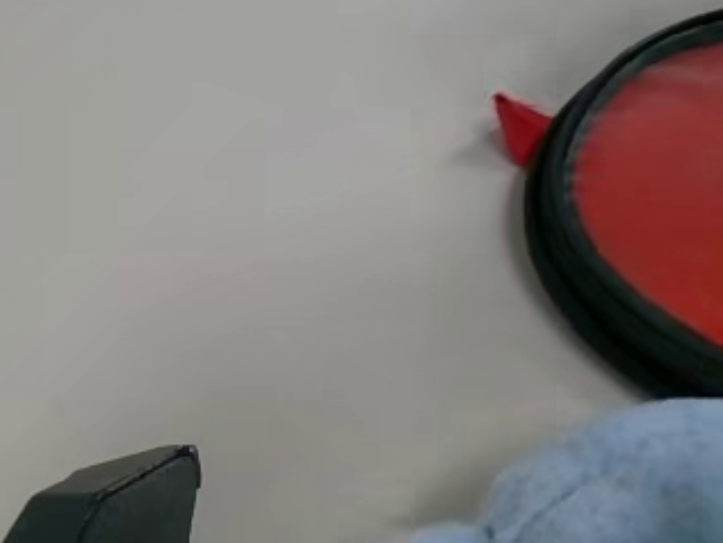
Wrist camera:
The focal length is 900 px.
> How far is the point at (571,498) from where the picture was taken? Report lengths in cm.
12.4 centimeters
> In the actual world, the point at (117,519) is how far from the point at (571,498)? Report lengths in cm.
6.9 centimeters
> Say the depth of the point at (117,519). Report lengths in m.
0.079 meters
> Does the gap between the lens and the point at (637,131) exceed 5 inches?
yes
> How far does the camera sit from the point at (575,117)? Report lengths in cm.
26.8 centimeters
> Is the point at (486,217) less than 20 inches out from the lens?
yes
